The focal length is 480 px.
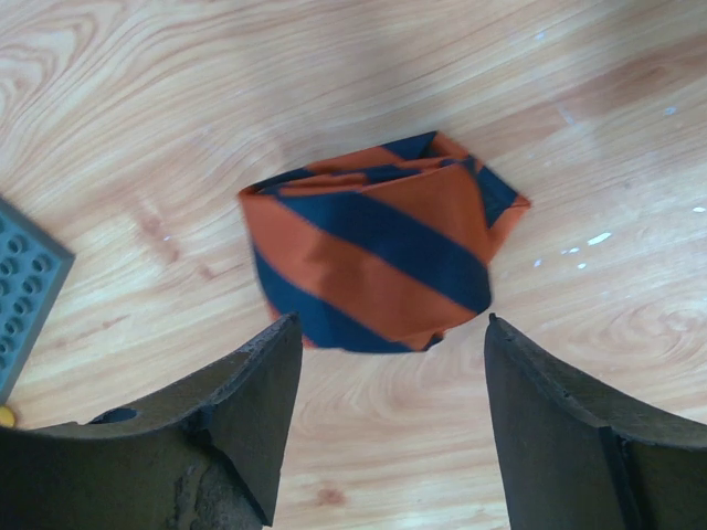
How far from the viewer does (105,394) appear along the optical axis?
296mm

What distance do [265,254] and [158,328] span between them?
126mm

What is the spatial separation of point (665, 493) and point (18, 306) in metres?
0.318

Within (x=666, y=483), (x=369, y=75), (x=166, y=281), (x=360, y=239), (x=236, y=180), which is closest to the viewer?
(x=666, y=483)

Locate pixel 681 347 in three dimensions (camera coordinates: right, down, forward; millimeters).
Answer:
(140, 35, 191)

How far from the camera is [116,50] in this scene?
0.230 meters

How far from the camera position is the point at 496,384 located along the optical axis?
12.4 cm

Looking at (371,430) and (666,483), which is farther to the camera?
(371,430)

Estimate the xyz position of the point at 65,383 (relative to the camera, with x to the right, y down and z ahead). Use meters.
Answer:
(-0.173, 0.072, 0.303)

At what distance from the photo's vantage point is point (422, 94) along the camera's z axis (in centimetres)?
19.5

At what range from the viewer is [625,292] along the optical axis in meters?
0.192

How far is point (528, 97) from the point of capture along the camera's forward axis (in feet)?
0.600

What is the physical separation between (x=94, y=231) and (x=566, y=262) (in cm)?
23.6

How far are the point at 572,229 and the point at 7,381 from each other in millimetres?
331

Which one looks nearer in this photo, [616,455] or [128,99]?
[616,455]

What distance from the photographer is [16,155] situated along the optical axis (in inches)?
10.40

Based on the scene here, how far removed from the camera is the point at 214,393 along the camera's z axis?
0.087m

